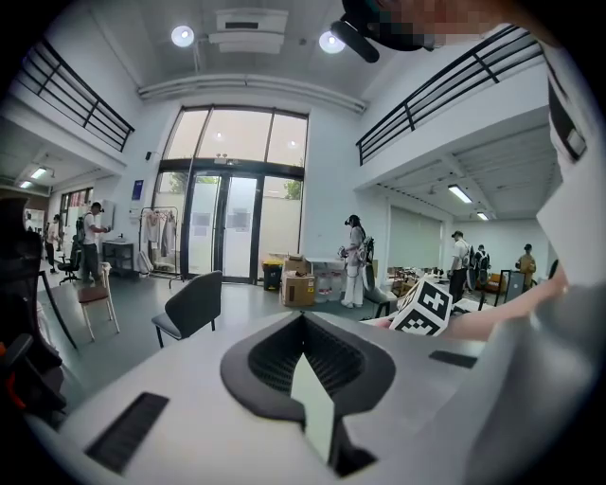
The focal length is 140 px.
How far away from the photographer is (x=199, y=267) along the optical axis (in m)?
2.742

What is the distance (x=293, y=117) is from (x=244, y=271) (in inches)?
160.66

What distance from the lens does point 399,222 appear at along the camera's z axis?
369.8cm

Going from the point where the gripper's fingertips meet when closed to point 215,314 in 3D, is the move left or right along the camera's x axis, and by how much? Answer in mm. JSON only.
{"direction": "left", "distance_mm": 639}

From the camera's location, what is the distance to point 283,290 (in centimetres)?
234.6

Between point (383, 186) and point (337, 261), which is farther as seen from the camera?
point (383, 186)

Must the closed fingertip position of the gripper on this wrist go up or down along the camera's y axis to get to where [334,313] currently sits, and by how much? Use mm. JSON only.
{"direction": "down", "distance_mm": 1046}

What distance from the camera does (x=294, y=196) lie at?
3.191 m

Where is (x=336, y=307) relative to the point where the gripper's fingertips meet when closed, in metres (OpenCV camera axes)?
(0.583, 1.039, 2.167)

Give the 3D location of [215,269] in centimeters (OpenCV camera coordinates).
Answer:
(-187.3, 57.6, 282.2)

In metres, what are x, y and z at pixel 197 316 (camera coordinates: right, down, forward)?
(-0.650, 0.461, 0.722)

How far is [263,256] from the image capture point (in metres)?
3.078

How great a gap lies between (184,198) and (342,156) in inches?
148.59

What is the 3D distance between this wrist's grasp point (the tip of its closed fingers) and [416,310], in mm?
175

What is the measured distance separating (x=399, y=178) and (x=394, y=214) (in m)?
1.190

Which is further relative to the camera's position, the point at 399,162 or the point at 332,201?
the point at 332,201

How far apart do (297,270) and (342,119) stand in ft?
13.257

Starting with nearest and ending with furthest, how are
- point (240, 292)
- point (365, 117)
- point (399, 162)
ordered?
point (399, 162) < point (240, 292) < point (365, 117)

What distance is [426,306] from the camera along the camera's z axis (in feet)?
0.536

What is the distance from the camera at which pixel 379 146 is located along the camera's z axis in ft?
8.264

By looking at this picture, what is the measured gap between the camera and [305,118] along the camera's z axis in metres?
3.149

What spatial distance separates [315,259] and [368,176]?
206.2 cm

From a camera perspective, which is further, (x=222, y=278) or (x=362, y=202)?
(x=362, y=202)

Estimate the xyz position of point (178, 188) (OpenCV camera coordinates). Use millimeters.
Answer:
(-2768, -1219, 2529)

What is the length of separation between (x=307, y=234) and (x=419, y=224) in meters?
3.931

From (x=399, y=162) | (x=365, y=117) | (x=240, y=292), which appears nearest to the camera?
(x=399, y=162)

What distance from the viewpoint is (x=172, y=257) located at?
2277mm
